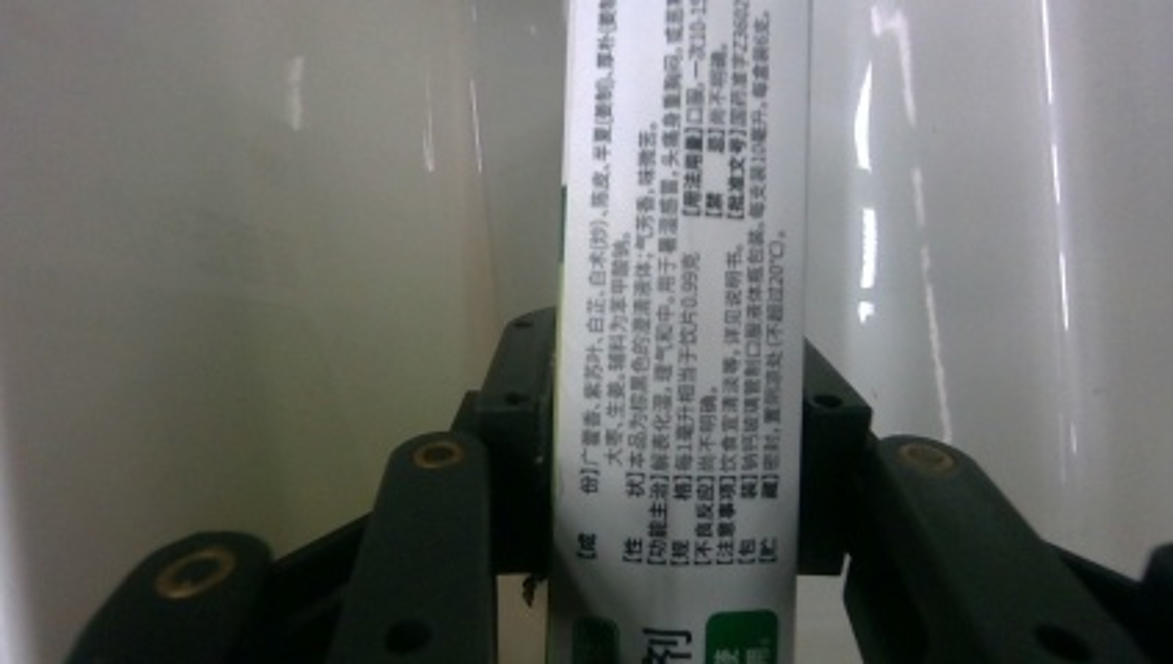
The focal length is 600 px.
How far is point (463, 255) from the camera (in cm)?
17.2
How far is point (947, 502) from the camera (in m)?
0.065
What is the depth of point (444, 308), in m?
0.174
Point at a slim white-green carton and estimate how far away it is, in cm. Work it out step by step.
Pixel: (687, 76)
Endpoints: (561, 328), (802, 335)
Span in pixels = √((802 - 561)² + (335 - 328)²) = 241 px
Real span ≈ 2.9 cm
Distance from the camera = focal length × real span / span in pixels = 600 × 2.9 / 241 = 7.2 cm
